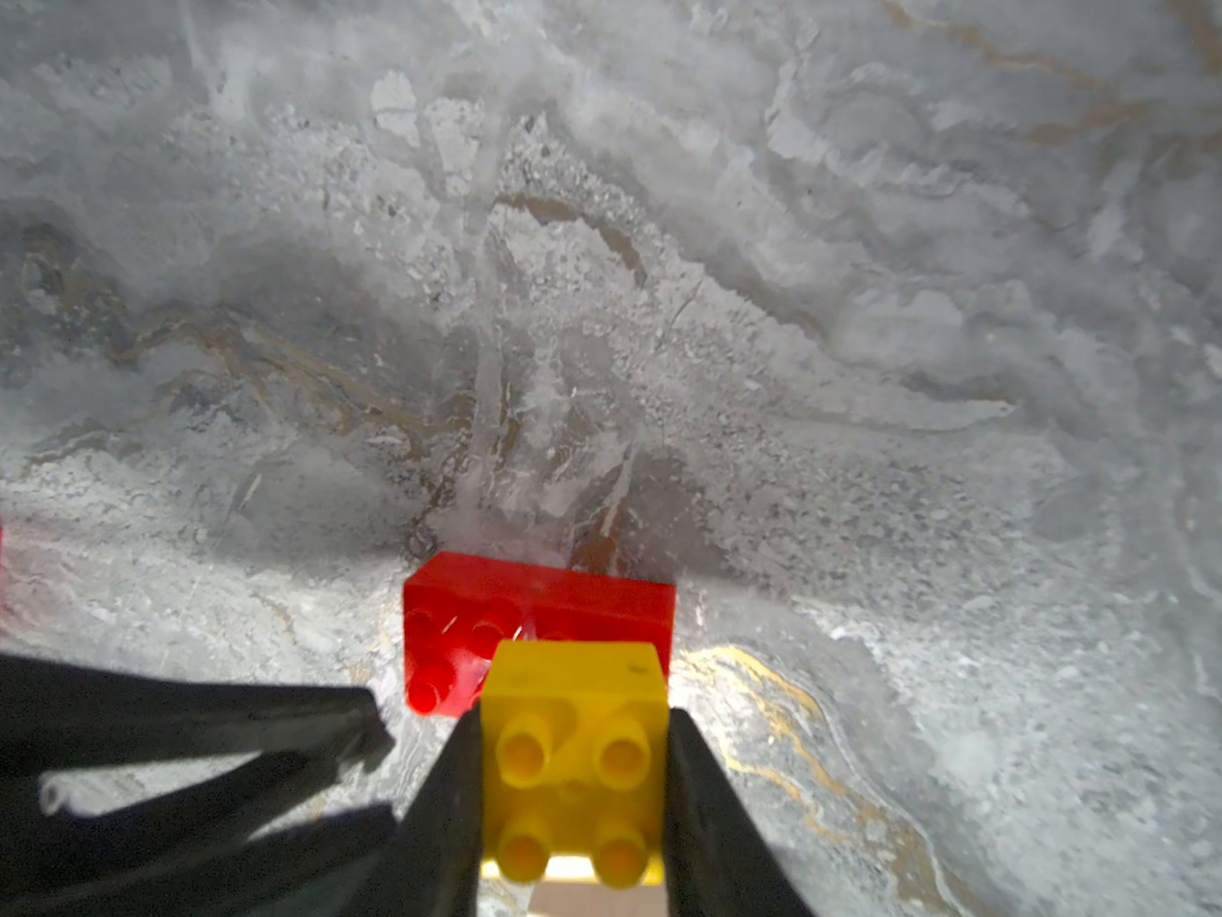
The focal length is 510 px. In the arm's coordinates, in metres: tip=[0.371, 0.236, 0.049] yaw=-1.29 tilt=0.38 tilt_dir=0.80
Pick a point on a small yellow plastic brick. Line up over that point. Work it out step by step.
Small yellow plastic brick: pixel (573, 704)
Going straight down, the gripper lands at: (583, 741)
Error right in the picture: about -0.001 m
Error up in the picture: about 0.013 m
Picture right, in the arm's axes = (cos(yaw), sin(yaw)) = (cos(-1.29), sin(-1.29)) = (0.277, -0.961)
Picture up, in the arm's axes = (-sin(yaw), cos(yaw)) = (0.961, 0.277)
Move = error right * picture right + error up * picture up = -0.001 * (0.277, -0.961) + 0.013 * (0.961, 0.277) = (0.012, 0.005) m
New position = tip + move = (0.371, 0.236) + (0.012, 0.005) = (0.383, 0.241) m
Length of the move = sqrt(0.012^2 + 0.005^2) = 0.013 m
Lined up before the move (within 0.02 m)? 0.013 < 0.02, so yes
